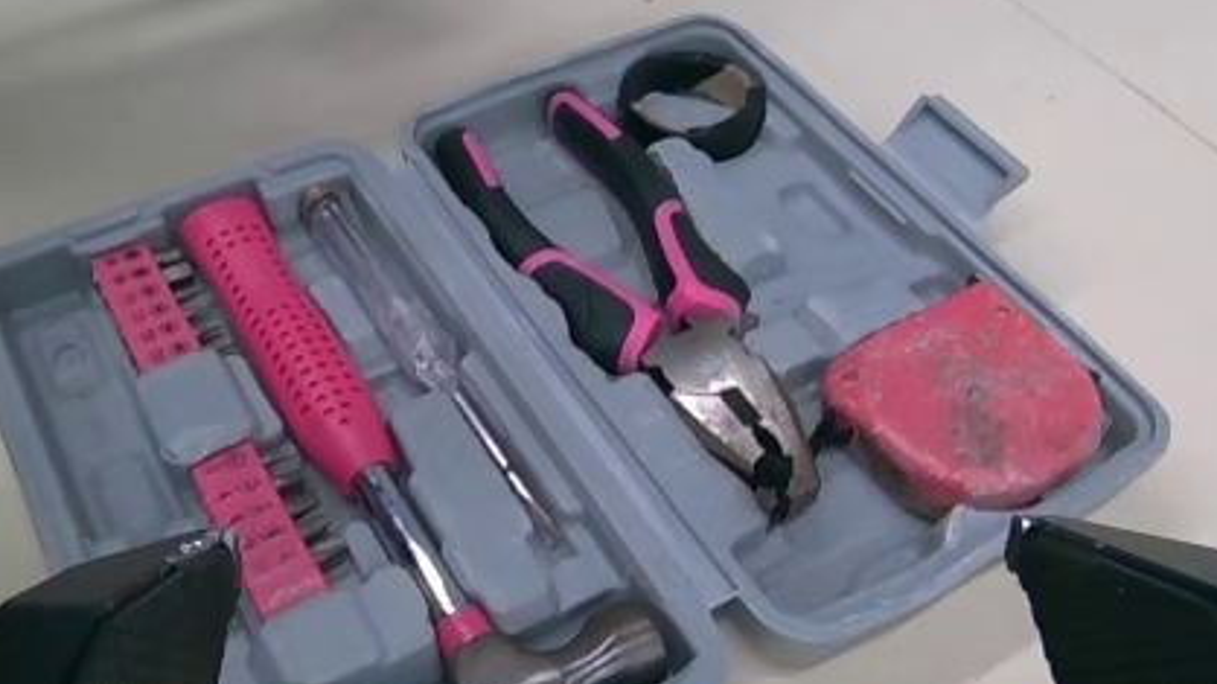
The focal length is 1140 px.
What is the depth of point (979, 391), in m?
0.28
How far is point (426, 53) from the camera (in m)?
0.40
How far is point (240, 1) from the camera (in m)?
0.41
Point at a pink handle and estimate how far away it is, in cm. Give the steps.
Pixel: (298, 353)
Endpoints: (255, 363), (328, 321)
Size in the image = sqrt((328 - 255)^2 + (363 - 321)^2) = 84 px
Actual size ≈ 2.2 cm
Distance from the camera = focal length * actual size / size in the image = 1140 * 2.2 / 84 = 29.9 cm
